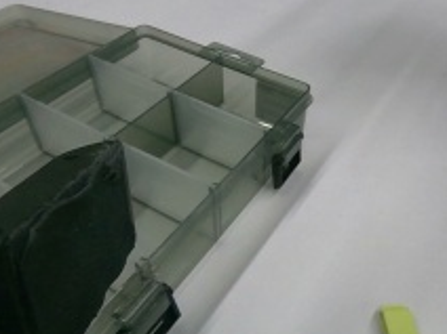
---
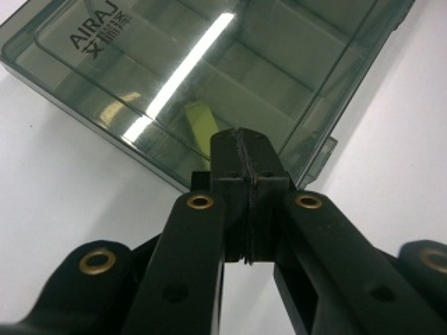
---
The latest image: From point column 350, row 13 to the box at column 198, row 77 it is 12cm.
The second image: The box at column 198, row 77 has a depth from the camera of 13cm.
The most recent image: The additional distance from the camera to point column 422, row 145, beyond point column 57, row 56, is 7cm.
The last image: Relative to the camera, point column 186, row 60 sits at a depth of 13cm.
